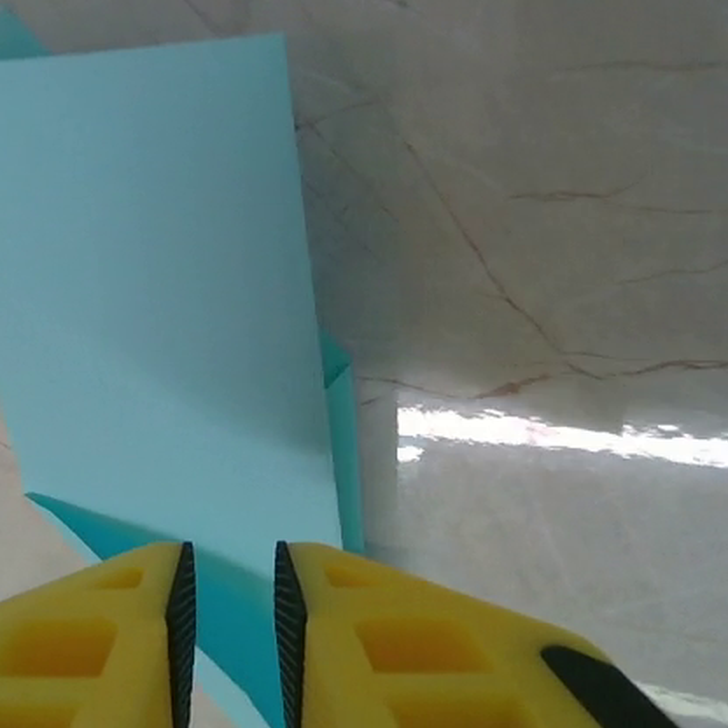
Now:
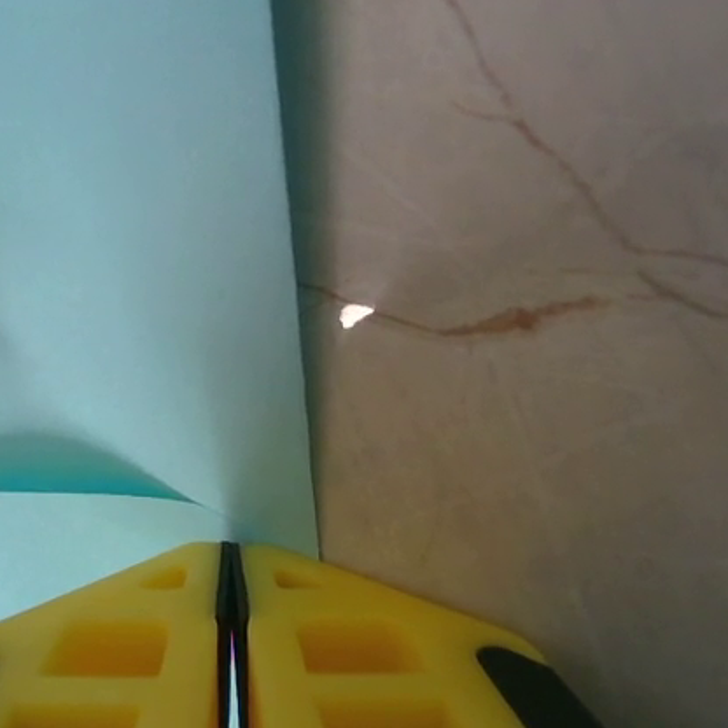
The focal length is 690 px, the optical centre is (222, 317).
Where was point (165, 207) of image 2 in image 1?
[293, 340]
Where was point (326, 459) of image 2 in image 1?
[392, 482]
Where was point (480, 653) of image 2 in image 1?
on the gripper
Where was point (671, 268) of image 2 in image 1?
[578, 359]
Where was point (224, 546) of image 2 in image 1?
on the gripper
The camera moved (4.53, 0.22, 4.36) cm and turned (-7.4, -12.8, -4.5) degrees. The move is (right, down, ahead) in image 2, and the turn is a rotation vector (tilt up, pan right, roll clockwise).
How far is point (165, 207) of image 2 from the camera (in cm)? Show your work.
In image 1: (293, 340)
Lens distortion: small
Corrected for the turn = (293, 340) rotated by (7.4, 12.8, 4.5) degrees = (457, 261)
Disparity in x = 457 - 165 = 292 px
Pixels from centre = 457 - 222 = 235 px
Depth = (focal length * move right - pixels from centre * move ahead) / disparity = (690 * 4.53 - 235 * 4.36) / 292 = (3125.7 - 1024.6) / 292 = 2101.1 / 292 = 7.2 cm
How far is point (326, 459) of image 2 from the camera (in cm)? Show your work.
In image 1: (392, 482)
Lens distortion: small
Corrected for the turn = (392, 482) rotated by (7.4, 12.8, 4.5) degrees = (550, 419)
Disparity in x = 550 - 326 = 224 px
Pixels from centre = 550 - 222 = 328 px
Depth = (focal length * move right - pixels from centre * move ahead) / disparity = (690 * 4.53 - 328 * 4.36) / 224 = (3125.7 - 1430.08) / 224 = 1695.62 / 224 = 7.6 cm
